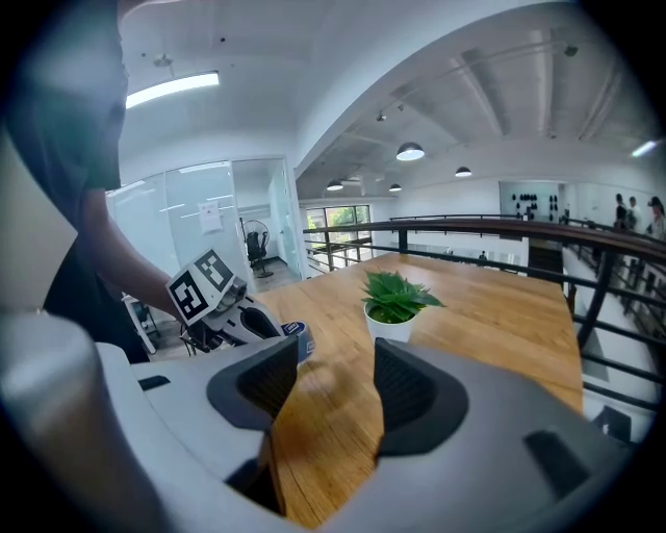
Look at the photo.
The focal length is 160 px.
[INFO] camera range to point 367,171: 5.37 m
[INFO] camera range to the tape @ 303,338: 0.25 m
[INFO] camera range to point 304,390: 0.24 m
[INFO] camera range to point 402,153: 2.32 m
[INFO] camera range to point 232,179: 2.13 m
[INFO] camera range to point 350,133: 3.62 m
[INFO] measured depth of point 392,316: 0.29 m
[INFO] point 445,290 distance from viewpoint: 0.50 m
